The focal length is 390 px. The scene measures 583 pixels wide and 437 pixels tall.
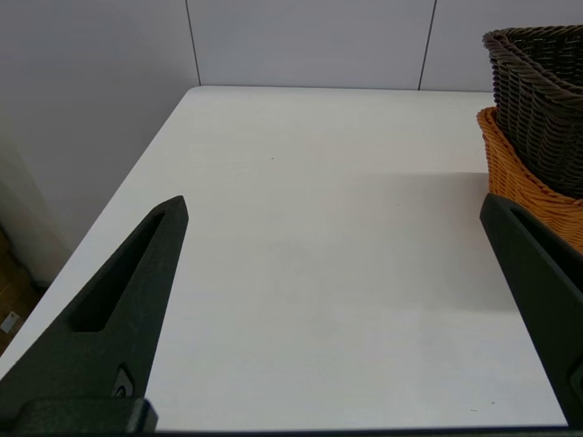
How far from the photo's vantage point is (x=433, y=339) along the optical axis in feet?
1.04

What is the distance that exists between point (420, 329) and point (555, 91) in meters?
0.21

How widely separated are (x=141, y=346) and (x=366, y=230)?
35.0 cm

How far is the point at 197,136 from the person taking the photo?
566mm

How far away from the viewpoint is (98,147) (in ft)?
2.57

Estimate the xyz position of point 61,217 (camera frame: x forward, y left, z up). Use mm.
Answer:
(917, 525, 2)

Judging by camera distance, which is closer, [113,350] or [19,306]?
[113,350]

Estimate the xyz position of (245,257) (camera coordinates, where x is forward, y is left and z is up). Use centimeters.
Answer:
(38.9, 4.5, -3.8)

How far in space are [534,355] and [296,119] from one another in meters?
0.44

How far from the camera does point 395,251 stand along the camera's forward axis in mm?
393

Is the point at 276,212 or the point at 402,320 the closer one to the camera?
the point at 402,320

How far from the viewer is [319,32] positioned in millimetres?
635

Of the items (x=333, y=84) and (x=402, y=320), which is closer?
(x=402, y=320)

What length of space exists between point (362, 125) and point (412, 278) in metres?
0.30

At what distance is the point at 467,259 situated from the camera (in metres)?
0.38

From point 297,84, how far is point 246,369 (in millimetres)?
533

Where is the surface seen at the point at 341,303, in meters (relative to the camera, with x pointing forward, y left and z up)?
(0.346, -0.045, -0.075)

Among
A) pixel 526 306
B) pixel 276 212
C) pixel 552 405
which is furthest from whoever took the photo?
pixel 276 212

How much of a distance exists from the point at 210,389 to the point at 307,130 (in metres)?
0.40

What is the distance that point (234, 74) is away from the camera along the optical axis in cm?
68.8

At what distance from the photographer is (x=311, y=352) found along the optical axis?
1.015 ft

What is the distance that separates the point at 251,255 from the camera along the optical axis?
1.279ft

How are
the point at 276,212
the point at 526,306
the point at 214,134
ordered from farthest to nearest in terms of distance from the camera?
the point at 214,134 > the point at 276,212 > the point at 526,306
